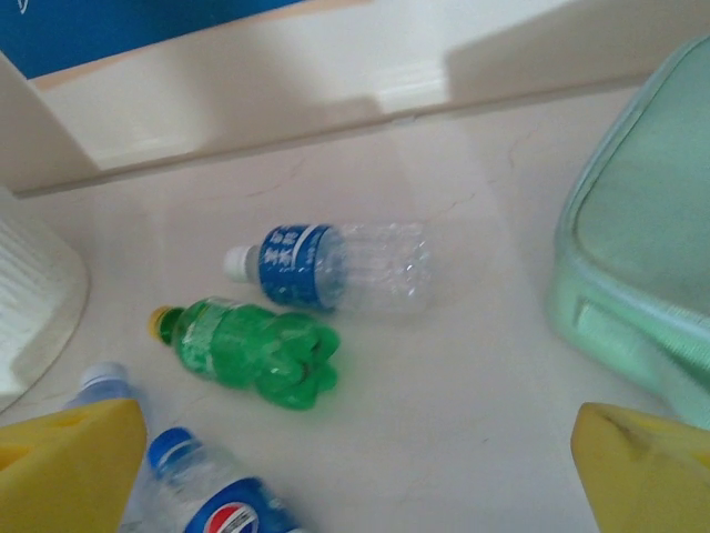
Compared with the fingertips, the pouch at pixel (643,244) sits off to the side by 13.9 centimetres to the right.
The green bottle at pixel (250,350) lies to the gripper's left.
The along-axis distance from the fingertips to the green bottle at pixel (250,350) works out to 15.1 centimetres.
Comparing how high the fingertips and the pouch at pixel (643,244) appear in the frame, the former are lower.
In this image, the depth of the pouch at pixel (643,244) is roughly 21.0 centimetres.
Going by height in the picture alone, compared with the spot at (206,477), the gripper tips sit higher.
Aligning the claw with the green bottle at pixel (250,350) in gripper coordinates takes 6.7 centimetres to the left and 9.7 centimetres down.
